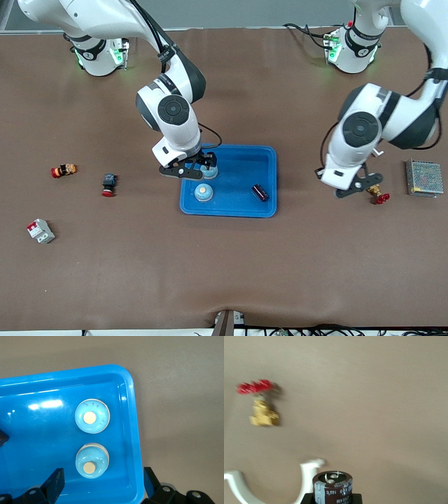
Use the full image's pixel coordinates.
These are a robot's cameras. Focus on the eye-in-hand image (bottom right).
Query: how far away is the dark brown capacitor at (332, 503) from the camera in this shot
[A] 134 mm
[B] 31 mm
[C] 64 mm
[D] 280 mm
Result: [A]
Query: how far away is the white curved bracket at (252, 501) from the camera in this shot
[A] 176 mm
[B] 362 mm
Result: [B]
Query: how far away is the surface at (330, 494) from the camera in this shot
[A] 207 mm
[B] 86 mm
[C] 55 mm
[D] 133 mm
Result: [D]
Query: how far away is the red handle at (255, 387) from the camera in this shot
[A] 65 mm
[B] 182 mm
[C] 304 mm
[D] 109 mm
Result: [C]
Query: how far away is the surface at (324, 434) from the camera in this shot
[A] 192 mm
[B] 324 mm
Result: [B]
Query: how far away is the surface at (241, 458) from the camera in this shot
[A] 374 mm
[B] 805 mm
[C] 174 mm
Result: [A]
Query: The surface at (236, 464) — depth?
[A] 379 mm
[B] 204 mm
Result: [A]
